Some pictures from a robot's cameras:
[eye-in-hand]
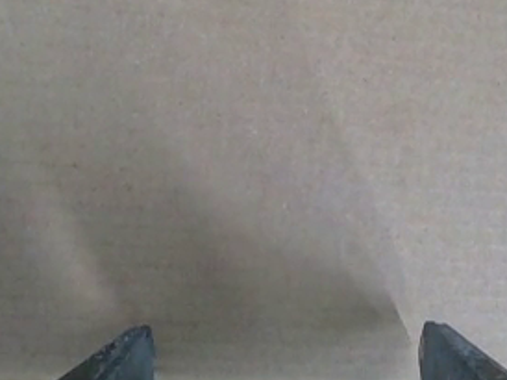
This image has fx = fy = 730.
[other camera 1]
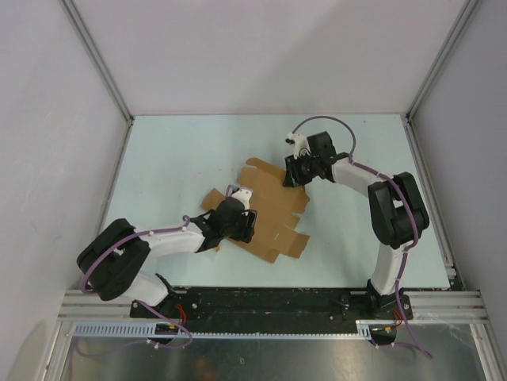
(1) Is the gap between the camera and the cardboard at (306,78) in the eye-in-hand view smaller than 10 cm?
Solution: No.
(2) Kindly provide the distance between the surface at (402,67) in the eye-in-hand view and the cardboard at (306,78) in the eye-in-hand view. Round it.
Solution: My estimate is 2 cm.
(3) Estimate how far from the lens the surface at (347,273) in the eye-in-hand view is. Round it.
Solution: Approximately 15 cm.
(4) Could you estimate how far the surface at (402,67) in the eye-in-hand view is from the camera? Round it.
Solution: Looks like 15 cm.
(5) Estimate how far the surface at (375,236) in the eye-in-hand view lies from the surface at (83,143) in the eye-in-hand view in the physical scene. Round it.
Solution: They're about 6 cm apart.
